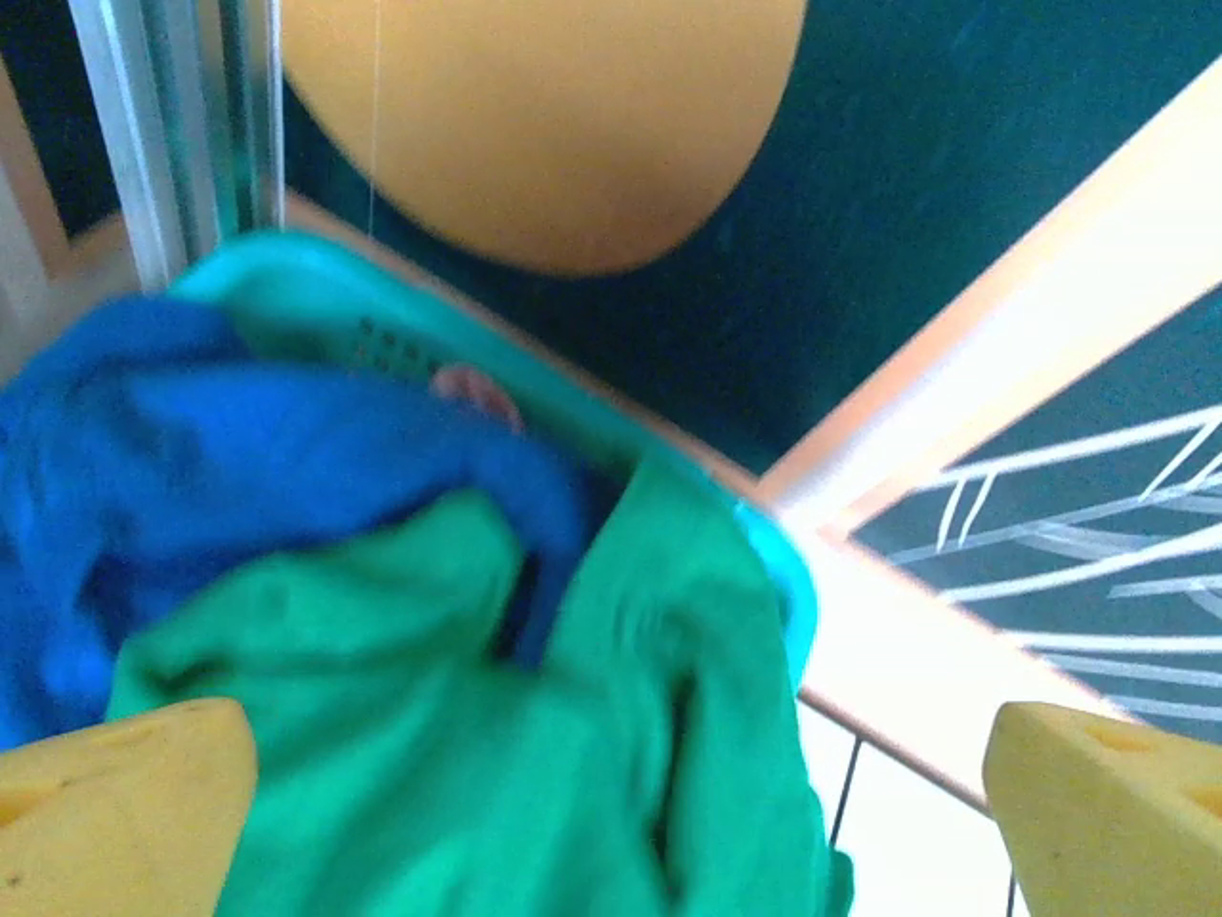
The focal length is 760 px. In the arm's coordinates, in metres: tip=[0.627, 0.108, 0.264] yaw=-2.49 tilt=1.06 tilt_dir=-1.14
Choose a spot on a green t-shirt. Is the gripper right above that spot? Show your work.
Green t-shirt: at (516, 765)
Spot straight below the gripper: (472, 820)
Error right in the image ~ 0.008 m
Error up in the image ~ 0.012 m
Image right, in the arm's axes = (cos(yaw), sin(yaw)) = (cos(-2.49), sin(-2.49)) = (-0.795, -0.606)
Image up, in the arm's axes = (-sin(yaw), cos(yaw)) = (0.606, -0.795)
Move = error right * image right + error up * image up = 0.008 * (-0.795, -0.606) + 0.012 * (0.606, -0.795) = (0.001, -0.014) m
New position = tip + move = (0.627, 0.108) + (0.001, -0.014) = (0.628, 0.094) m
Length of the move = sqrt(0.001**2 + (-0.014)**2) = 0.014 m
Lined up (within 0.02 m)? 0.014 < 0.02, so yes
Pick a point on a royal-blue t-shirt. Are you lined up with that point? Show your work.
Royal-blue t-shirt: at (230, 469)
Spot straight below the gripper: (472, 820)
Error right in the image ~ -0.068 m
Error up in the image ~ 0.079 m
Image right, in the arm's axes = (cos(yaw), sin(yaw)) = (cos(-2.49), sin(-2.49)) = (-0.795, -0.606)
Image up, in the arm's axes = (-sin(yaw), cos(yaw)) = (0.606, -0.795)
Move = error right * image right + error up * image up = -0.068 * (-0.795, -0.606) + 0.079 * (0.606, -0.795) = (0.102, -0.022) m
New position = tip + move = (0.627, 0.108) + (0.102, -0.022) = (0.729, 0.086) m
Length of the move = sqrt(0.102**2 + (-0.022)**2) = 0.104 m
Lined up (within 0.02 m)? 0.104 >= 0.02, so no
